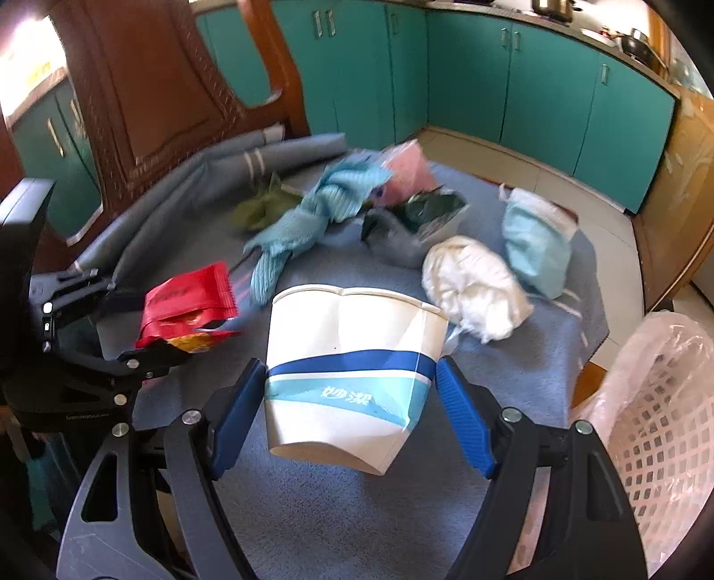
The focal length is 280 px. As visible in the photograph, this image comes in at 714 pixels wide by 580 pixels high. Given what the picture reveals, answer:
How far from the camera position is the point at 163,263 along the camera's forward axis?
0.257m

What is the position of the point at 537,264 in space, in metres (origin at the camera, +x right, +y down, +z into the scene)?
(0.127, -0.017, 0.158)

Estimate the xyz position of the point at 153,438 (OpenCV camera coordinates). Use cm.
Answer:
(-6.4, 4.8, 6.1)

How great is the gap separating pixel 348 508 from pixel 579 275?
237 millimetres

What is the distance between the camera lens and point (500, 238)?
0.210m

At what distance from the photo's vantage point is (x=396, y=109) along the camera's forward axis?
1052mm

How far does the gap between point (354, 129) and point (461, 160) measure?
21.31 inches

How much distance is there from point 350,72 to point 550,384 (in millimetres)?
1035

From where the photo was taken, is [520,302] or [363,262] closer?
[520,302]

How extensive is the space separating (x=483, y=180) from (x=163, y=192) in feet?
1.129

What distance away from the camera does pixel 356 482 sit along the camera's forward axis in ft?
0.396

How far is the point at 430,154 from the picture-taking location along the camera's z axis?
3.824 ft

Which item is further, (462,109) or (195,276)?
(462,109)

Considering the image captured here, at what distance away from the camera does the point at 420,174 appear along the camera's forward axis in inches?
7.87

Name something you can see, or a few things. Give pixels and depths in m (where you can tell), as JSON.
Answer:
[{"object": "face mask", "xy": [535, 241], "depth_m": 0.158}, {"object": "bag-lined white basket", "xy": [651, 423]}, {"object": "light blue cloth", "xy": [308, 222], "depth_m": 0.212}, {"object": "dark foil bag", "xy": [414, 219], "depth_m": 0.170}, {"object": "crushed white paper cup", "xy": [348, 362], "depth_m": 0.102}, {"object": "wooden chair", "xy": [147, 89]}]

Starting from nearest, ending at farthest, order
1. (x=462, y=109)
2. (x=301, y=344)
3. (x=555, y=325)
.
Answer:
1. (x=301, y=344)
2. (x=555, y=325)
3. (x=462, y=109)

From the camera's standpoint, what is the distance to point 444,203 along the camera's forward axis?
0.165m

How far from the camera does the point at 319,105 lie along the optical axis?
74.3cm
